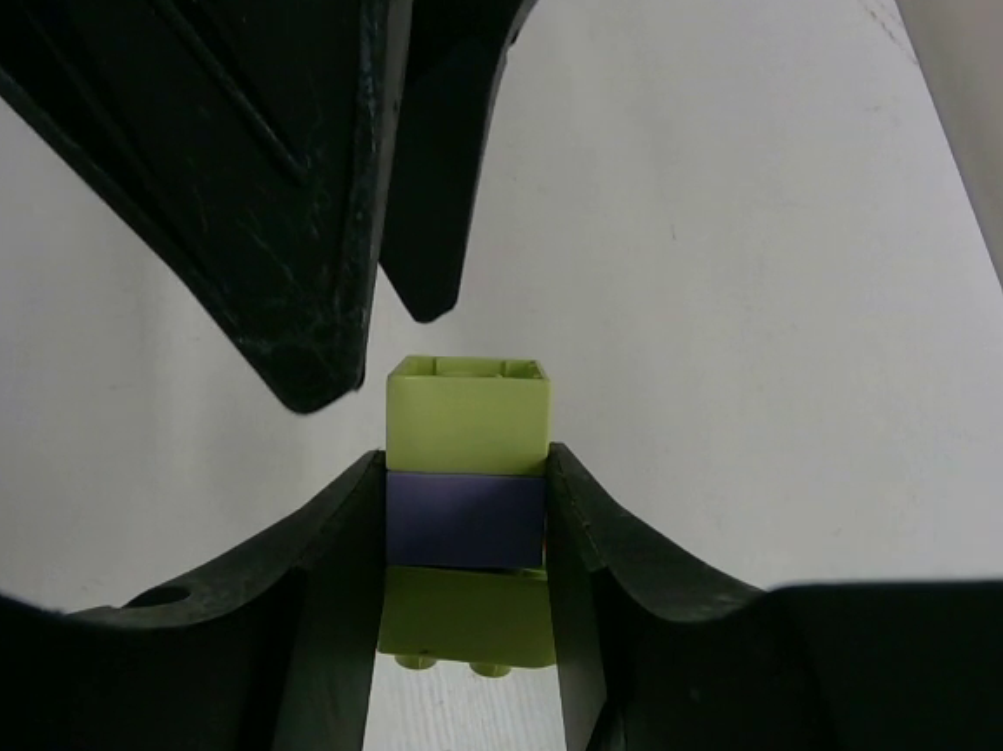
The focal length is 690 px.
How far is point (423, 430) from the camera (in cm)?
13.3
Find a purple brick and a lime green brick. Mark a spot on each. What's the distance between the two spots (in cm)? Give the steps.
Purple brick: at (447, 518), depth: about 13.6 cm
Lime green brick: at (463, 414), depth: about 13.3 cm
Difference in the image plane: about 2.1 cm
Depth difference = 13.6 - 13.3 = 0.3 cm
Total distance = sqrt(difference in the image plane^2 + depth difference^2) = sqrt(2.1^2 + 0.3^2) = 2.1 cm
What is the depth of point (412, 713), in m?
0.311
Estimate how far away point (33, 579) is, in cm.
28.5
